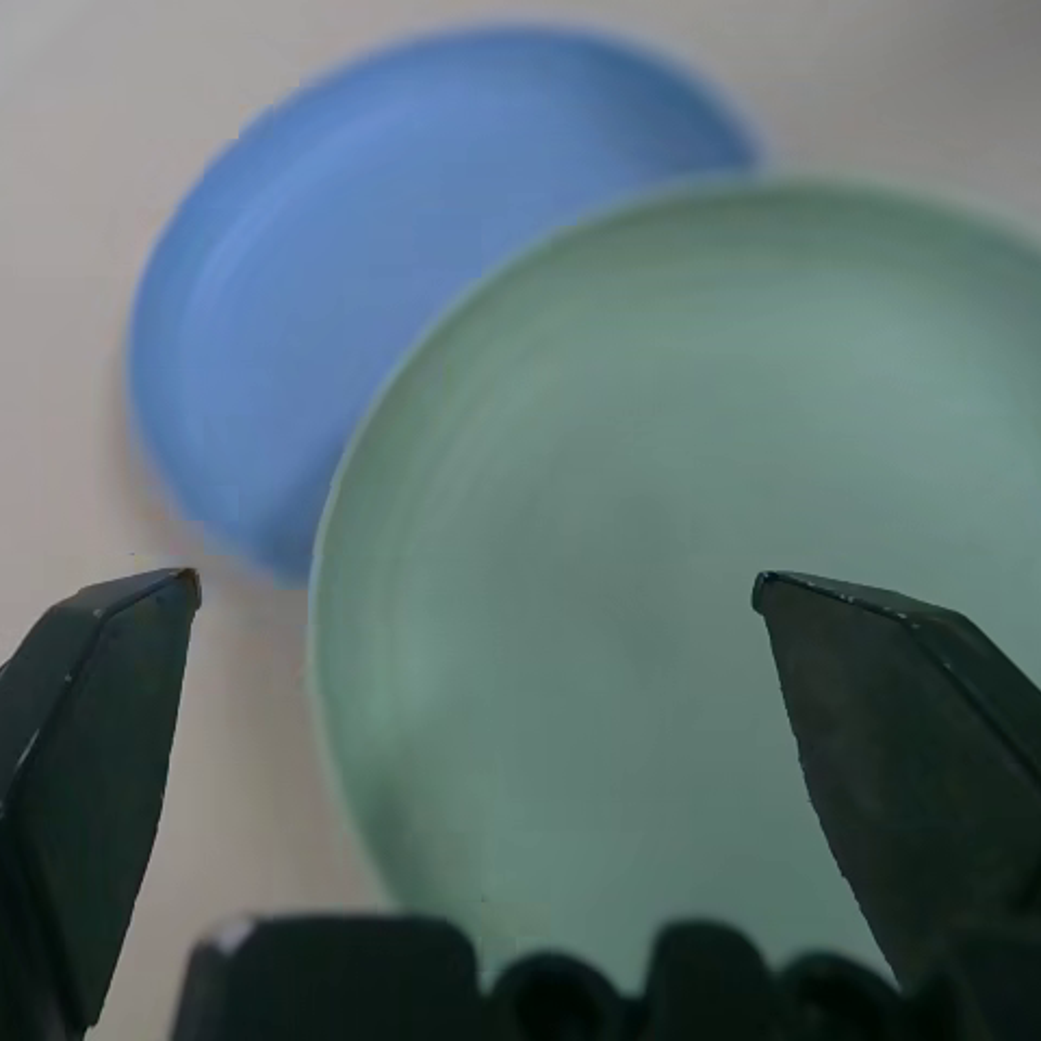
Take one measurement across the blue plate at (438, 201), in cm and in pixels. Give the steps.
Actual span: about 17.9 cm
Edges: (154, 462), (615, 41)
Span in the image = sqrt((615 - 154)^2 + (462 - 41)^2) = 624 px
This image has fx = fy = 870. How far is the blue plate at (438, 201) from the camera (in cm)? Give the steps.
Distance from the camera = focal length * actual span / span in the image = 870 * 17.9 / 624 = 25.0 cm
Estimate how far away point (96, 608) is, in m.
0.080
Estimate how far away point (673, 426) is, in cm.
19.7
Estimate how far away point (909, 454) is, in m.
0.183
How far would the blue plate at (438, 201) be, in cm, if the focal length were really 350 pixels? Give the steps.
Distance from the camera = focal length * actual span / span in the image = 350 * 17.9 / 624 = 10.0 cm
